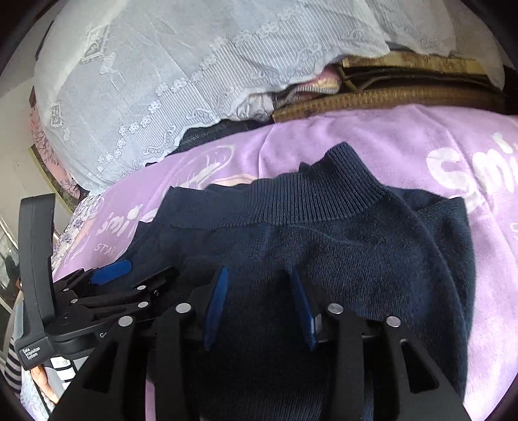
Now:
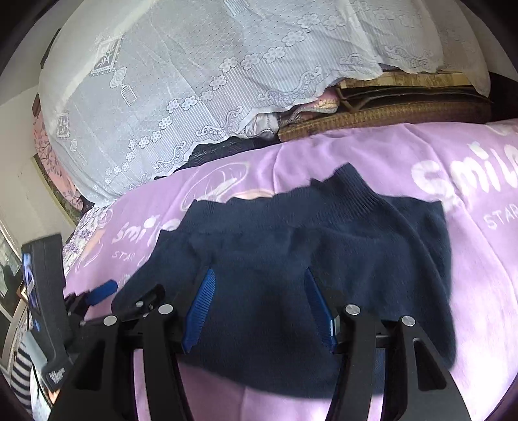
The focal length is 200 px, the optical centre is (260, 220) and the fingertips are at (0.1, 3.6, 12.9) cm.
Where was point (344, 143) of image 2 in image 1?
[345, 123]
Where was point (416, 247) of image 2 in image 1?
[431, 256]
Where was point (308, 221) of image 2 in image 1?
[293, 217]
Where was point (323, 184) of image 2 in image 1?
[312, 169]
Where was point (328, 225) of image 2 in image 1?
[318, 223]
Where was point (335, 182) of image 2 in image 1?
[327, 166]
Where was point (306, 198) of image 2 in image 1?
[292, 187]
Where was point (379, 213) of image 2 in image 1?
[385, 210]
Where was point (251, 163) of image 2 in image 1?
[237, 145]
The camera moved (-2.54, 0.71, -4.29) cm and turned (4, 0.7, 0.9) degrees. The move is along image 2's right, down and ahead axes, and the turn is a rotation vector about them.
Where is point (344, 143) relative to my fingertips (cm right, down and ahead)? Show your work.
Same point in image 1: (345, 123)
Lens distortion: too large to triangulate
Depth by eye ≈ 27.6 cm
Right of the camera ≈ 13.1 cm
Down from the camera ≈ -12.0 cm
From the fingertips = (right, down, depth) - fingertips = (13.1, -12.0, 27.6) - (0.1, 3.6, 12.9) = (13.0, -15.6, 14.7) cm
Would closing now pinch that exact spot? no
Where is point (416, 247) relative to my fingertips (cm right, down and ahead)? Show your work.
Same point in image 1: (431, 256)
Lens distortion: too large to triangulate
Depth by eye ≈ 12.7 cm
Right of the camera ≈ 12.9 cm
Down from the camera ≈ 2.2 cm
From the fingertips = (right, down, depth) - fingertips = (12.9, 2.2, 12.7) - (0.1, 3.6, 12.9) = (12.8, -1.4, -0.2) cm
Would closing now pinch that exact spot? no
